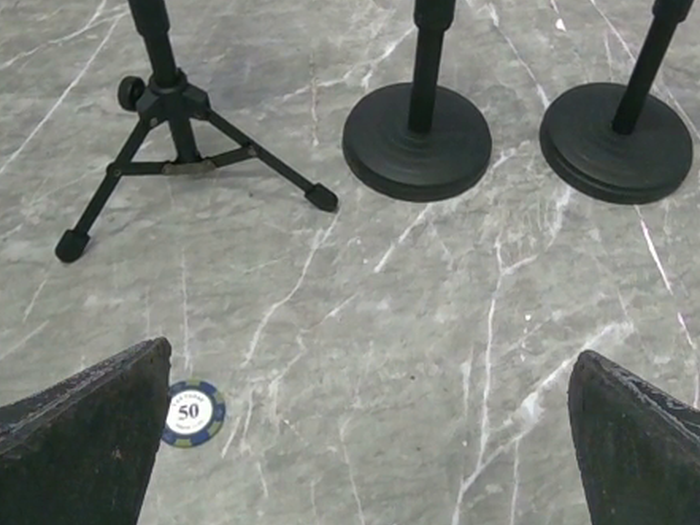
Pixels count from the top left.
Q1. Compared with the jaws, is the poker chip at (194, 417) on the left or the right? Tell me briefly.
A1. The poker chip at (194, 417) lies to the gripper's left.

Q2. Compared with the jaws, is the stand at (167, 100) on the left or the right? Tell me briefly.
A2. The stand at (167, 100) lies to the gripper's left.

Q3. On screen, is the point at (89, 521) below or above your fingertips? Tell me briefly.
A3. In the camera image, the point at (89, 521) is below the fingertips.

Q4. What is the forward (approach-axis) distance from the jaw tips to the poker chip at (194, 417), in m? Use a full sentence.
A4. For the fingertips to be even with the poker chip at (194, 417), the arm must advance 0.10 metres.

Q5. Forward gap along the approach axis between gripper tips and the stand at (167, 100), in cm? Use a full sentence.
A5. The forward distance from the fingertips along the approach axis to the stand at (167, 100) is 26 centimetres.

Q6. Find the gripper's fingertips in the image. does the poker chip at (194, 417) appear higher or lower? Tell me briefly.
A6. The poker chip at (194, 417) is lower in the image.

